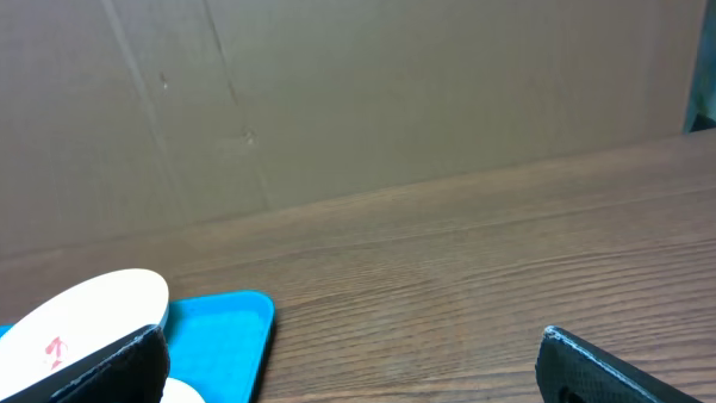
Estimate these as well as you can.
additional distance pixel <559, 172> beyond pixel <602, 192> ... 75 millimeters
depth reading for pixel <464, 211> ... 521 millimeters
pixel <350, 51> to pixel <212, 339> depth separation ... 182 millimeters
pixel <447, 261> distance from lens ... 427 millimeters
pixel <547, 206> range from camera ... 489 millimeters
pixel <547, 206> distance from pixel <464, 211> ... 102 millimeters
